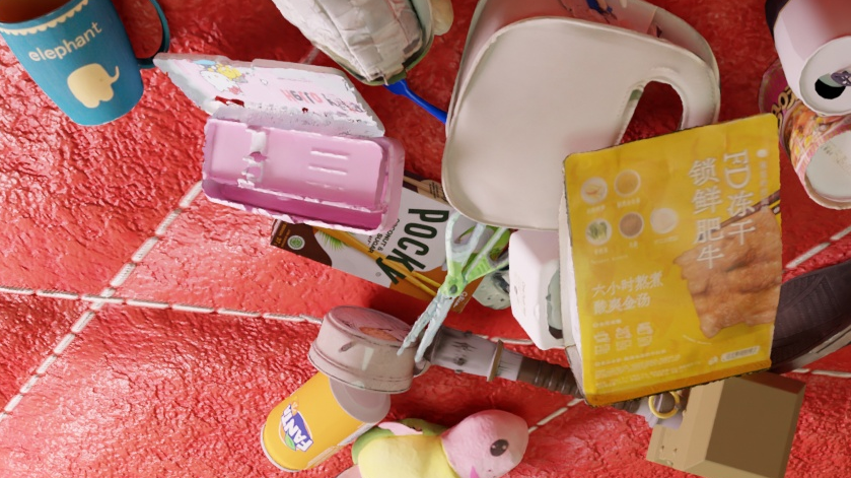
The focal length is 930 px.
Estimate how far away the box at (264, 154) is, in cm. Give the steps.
Edges: (155, 56), (394, 223)
Physical span ≈ 22.4 cm
Span in the image = √((394 - 155)² + (223 - 56)²) = 292 px
Depth = focal length × physical span / span in the image = 930 × 22.4 / 292 = 71.3 cm
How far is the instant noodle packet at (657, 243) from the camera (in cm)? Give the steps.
Edges: (675, 131), (674, 390)
Physical span ≈ 20.3 cm
Span in the image = √((675 - 674)² + (390 - 131)²) = 259 px
Depth = focal length × physical span / span in the image = 930 × 20.3 / 259 = 72.9 cm
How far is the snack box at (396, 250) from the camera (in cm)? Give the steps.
Edges: (274, 222), (472, 295)
Physical span ≈ 18.4 cm
Span in the image = √((472 - 274)² + (295 - 222)²) = 211 px
Depth = focal length × physical span / span in the image = 930 × 18.4 / 211 = 81.1 cm
